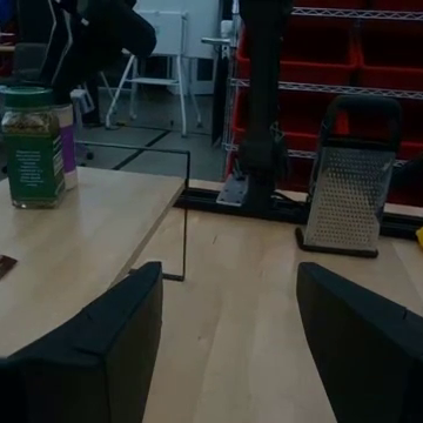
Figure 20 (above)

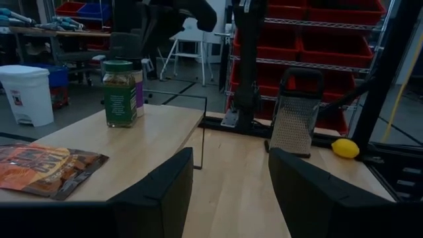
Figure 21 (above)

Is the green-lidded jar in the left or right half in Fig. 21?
Left.
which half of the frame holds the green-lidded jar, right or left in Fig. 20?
Left.
